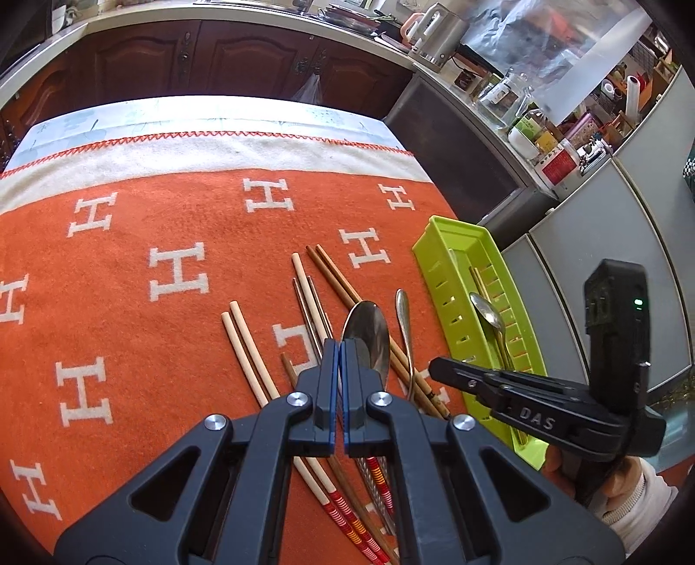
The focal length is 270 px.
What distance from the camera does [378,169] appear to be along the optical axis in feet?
1.18

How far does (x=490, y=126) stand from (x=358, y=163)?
0.54 m

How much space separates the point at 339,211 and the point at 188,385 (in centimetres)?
21.8

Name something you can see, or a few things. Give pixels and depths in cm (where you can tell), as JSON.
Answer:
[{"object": "large steel spoon", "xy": [366, 337]}, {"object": "orange cloth", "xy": [177, 270], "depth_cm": 17.4}]

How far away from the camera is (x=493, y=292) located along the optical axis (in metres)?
0.31

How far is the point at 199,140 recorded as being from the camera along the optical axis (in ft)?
0.81

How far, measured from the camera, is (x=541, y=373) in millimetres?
235

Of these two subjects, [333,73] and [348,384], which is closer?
[348,384]

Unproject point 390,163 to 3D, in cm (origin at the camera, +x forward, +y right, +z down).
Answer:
(38.5, 7.8, -17.0)

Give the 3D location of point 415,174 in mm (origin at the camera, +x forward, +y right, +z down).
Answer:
(402, 121, -160)

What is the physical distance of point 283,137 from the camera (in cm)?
30.6

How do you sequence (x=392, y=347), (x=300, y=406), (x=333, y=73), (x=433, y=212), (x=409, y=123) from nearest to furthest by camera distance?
(x=300, y=406), (x=392, y=347), (x=433, y=212), (x=333, y=73), (x=409, y=123)

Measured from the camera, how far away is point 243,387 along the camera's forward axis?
0.513ft

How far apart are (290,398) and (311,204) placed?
21.7 centimetres

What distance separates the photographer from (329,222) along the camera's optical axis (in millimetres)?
264

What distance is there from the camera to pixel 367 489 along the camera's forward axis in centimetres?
14.8

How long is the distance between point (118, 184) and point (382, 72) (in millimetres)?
935

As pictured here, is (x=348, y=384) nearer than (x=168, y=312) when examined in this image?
Yes
